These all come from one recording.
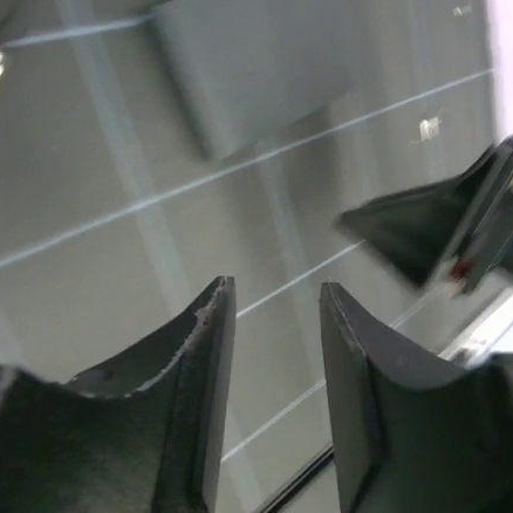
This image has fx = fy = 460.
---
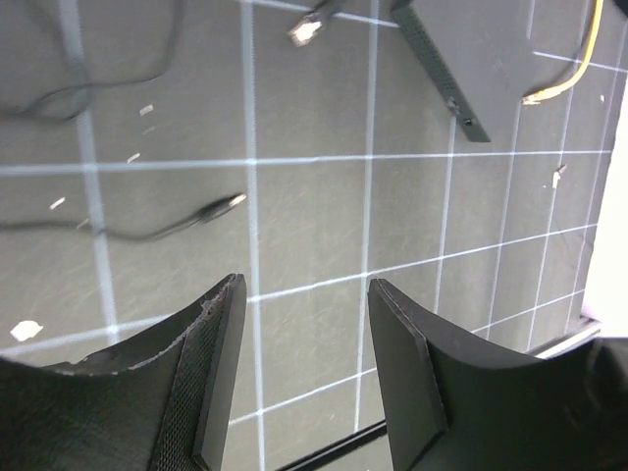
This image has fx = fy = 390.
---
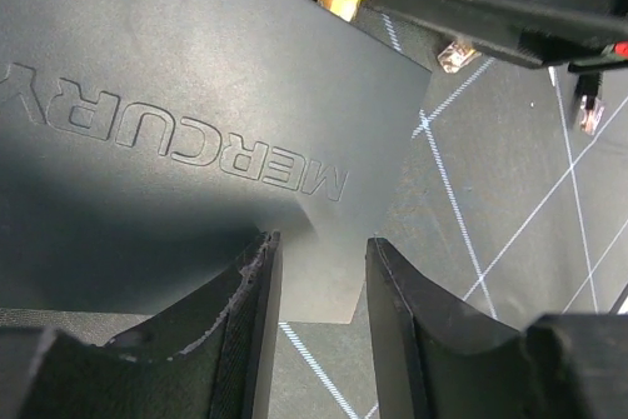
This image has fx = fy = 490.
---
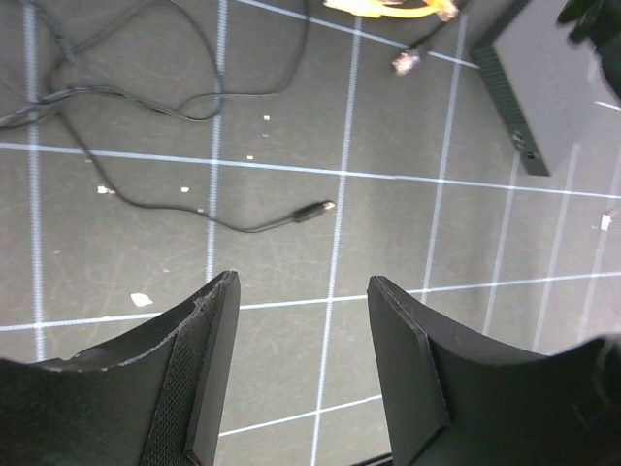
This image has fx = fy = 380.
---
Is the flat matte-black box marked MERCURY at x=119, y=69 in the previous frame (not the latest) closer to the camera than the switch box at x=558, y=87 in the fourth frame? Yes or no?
yes

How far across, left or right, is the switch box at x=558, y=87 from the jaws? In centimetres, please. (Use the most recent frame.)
25.0 cm to the right

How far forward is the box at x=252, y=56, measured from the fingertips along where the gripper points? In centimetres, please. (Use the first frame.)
about 20.6 cm

